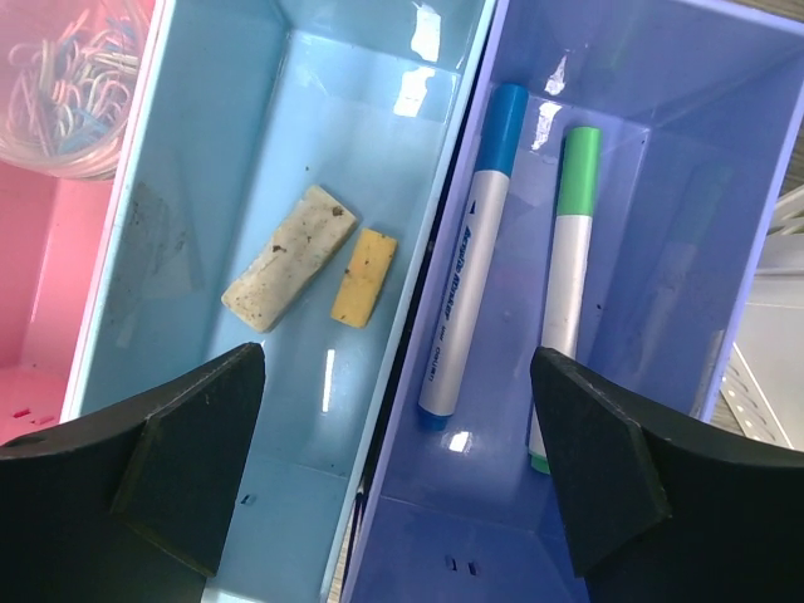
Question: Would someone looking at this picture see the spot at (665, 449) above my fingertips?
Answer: No

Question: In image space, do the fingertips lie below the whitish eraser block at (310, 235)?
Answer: Yes

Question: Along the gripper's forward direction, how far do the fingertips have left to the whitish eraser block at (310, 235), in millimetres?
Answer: Around 46 mm

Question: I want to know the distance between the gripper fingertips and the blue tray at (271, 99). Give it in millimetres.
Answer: Around 110 mm

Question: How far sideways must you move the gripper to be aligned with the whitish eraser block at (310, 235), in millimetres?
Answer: Left by 30 mm

